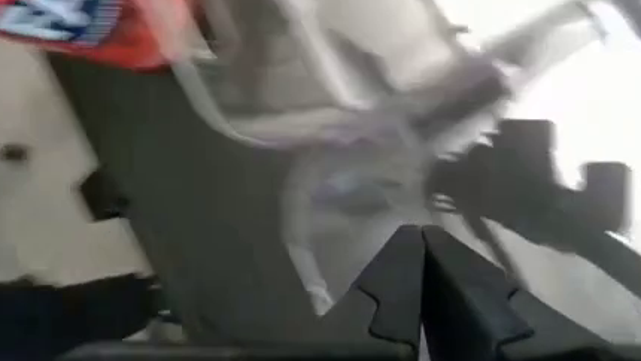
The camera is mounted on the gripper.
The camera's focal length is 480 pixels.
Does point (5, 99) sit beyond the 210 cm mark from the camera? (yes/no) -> no
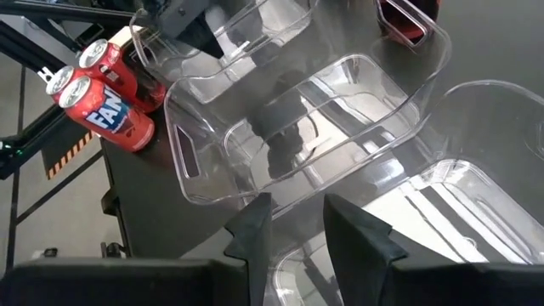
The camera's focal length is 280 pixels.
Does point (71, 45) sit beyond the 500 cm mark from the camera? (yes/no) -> no
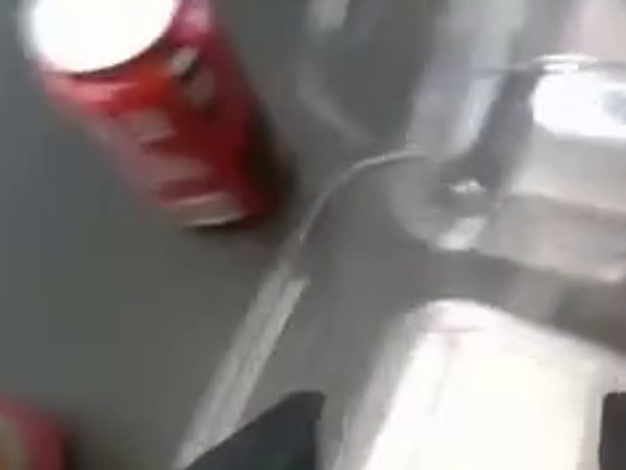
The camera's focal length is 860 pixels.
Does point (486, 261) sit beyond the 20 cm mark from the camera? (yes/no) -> yes
